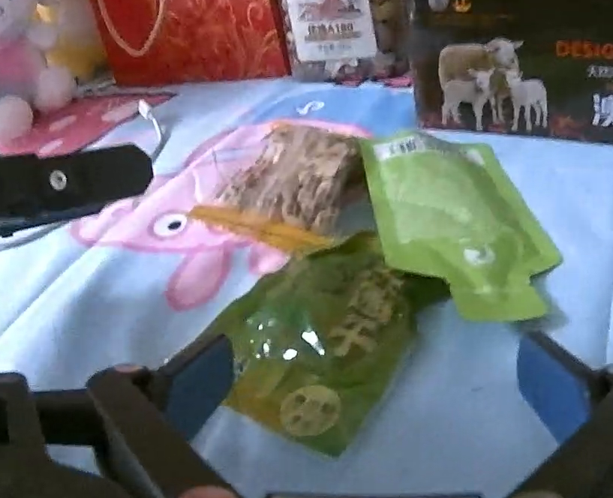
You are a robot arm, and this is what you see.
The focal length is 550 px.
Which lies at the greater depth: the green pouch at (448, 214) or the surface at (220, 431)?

green pouch at (448, 214)

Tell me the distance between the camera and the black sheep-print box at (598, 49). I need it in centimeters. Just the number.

22.0

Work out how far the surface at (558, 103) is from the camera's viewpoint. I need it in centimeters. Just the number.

24.6

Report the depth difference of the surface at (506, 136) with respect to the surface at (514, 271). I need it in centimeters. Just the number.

8.8

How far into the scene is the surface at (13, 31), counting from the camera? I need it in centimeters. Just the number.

43.4

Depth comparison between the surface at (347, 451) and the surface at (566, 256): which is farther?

surface at (566, 256)

